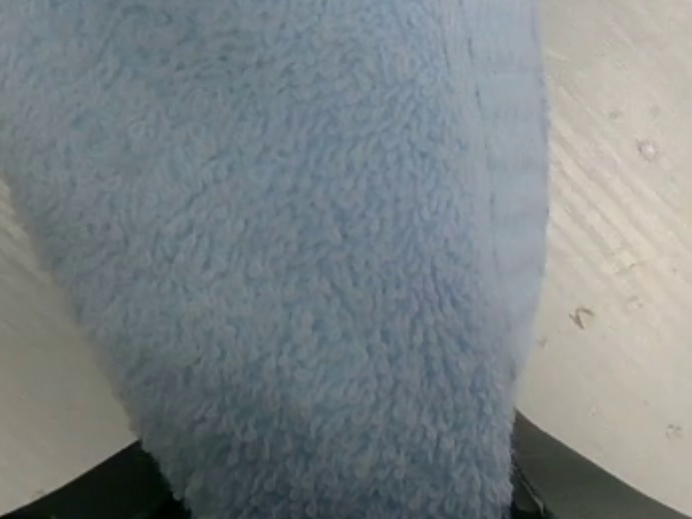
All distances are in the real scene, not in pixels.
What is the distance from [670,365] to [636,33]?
6.7 cm

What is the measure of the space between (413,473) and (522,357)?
68mm

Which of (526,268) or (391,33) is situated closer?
(391,33)

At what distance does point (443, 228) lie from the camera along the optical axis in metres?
0.097

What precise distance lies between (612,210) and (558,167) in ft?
0.046

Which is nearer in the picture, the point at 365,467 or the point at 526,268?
the point at 365,467

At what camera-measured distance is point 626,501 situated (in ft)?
0.267

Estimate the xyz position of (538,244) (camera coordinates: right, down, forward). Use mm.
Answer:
(38, -3, 154)

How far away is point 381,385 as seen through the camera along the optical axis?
0.090 metres

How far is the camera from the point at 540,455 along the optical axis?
0.096 m

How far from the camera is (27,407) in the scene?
0.156 m

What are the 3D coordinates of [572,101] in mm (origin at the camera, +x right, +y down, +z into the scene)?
(44, -31, 154)

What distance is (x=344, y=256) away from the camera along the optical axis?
93 mm

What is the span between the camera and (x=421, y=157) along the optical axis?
0.098 meters

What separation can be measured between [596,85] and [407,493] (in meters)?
0.099

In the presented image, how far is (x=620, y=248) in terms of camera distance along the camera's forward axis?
0.516 ft

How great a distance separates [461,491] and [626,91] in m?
0.097

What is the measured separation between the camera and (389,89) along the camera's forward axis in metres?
0.099

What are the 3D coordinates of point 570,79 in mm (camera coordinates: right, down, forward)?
(44, -35, 154)

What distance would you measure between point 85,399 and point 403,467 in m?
0.089

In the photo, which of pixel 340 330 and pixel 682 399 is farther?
pixel 682 399
